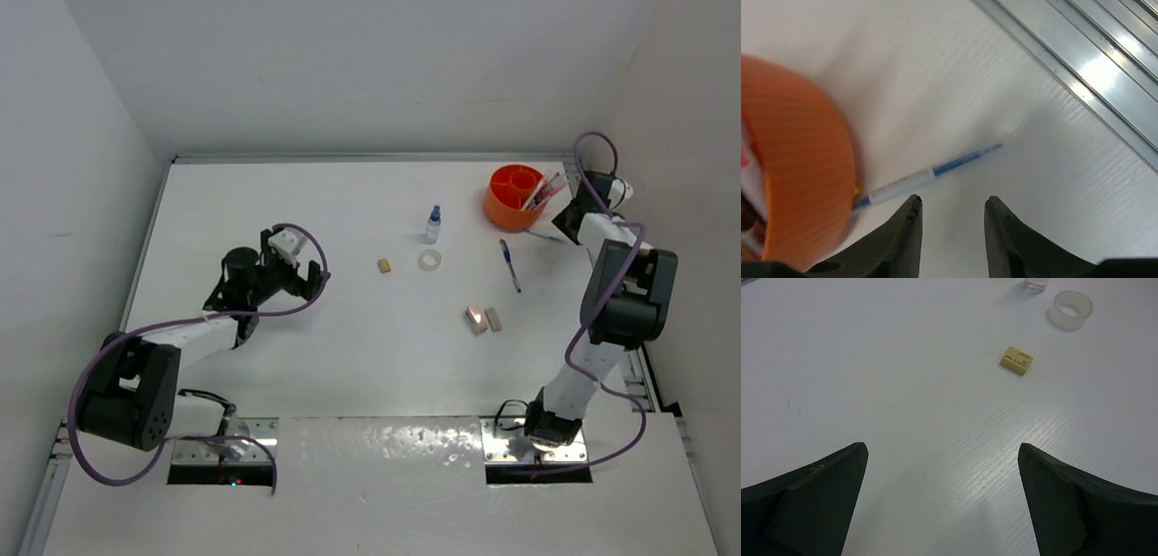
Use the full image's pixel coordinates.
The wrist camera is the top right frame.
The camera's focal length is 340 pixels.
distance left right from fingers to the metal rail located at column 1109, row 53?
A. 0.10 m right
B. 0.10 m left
A
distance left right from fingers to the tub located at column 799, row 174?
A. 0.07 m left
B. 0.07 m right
A
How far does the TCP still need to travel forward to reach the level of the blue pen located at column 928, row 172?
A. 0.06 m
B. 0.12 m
A
